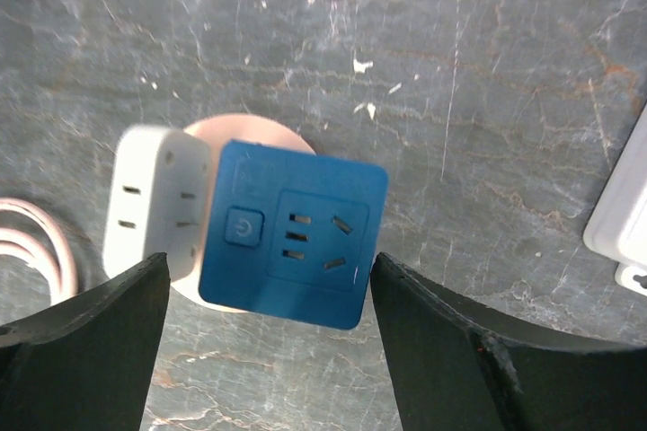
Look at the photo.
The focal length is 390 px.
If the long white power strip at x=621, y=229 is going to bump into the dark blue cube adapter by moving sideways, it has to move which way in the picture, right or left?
left
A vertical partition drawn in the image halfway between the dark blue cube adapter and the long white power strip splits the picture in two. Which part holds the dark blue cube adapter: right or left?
left
